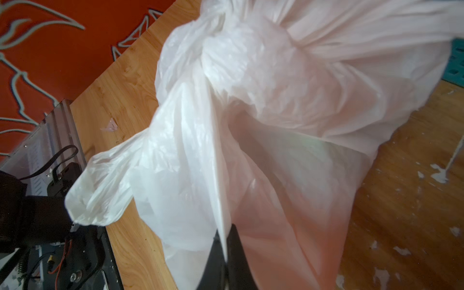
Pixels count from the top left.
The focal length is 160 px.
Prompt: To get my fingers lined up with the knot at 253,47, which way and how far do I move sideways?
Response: About 1.3 cm to the right.

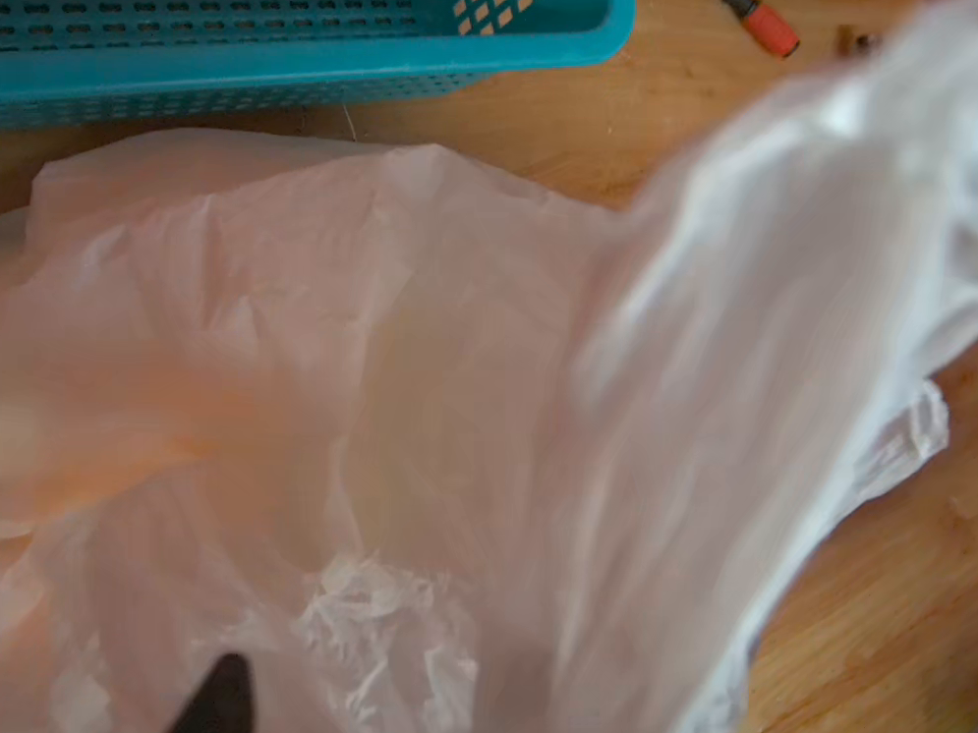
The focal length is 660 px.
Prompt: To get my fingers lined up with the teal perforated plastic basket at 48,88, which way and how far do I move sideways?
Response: About 9.8 cm to the left.

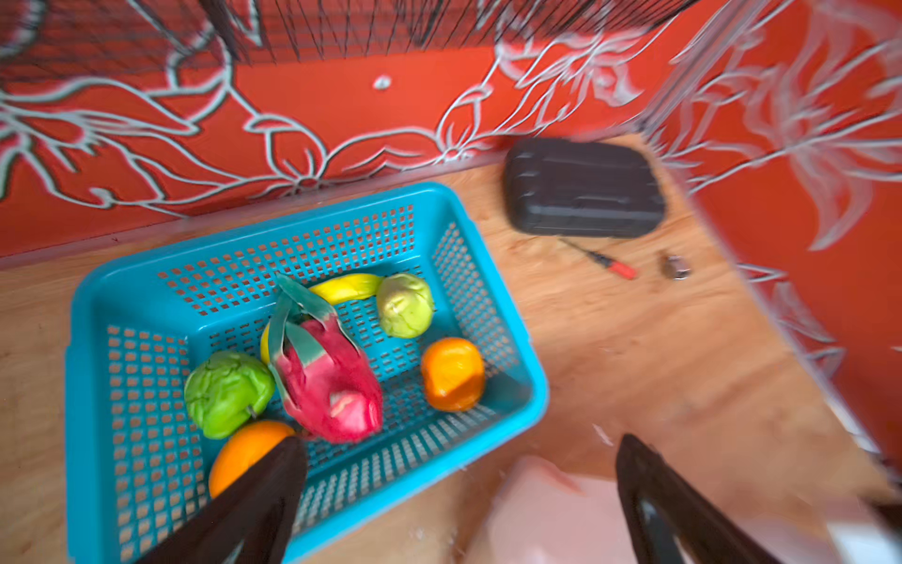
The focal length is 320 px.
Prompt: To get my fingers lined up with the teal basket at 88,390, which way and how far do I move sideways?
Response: About 27.4 cm to the left.

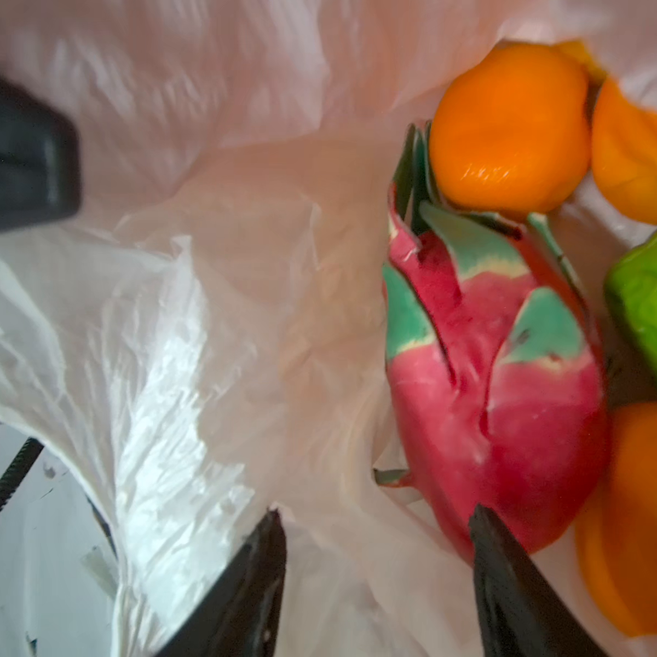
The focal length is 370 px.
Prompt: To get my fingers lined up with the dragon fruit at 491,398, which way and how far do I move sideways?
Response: About 3.5 cm to the right.

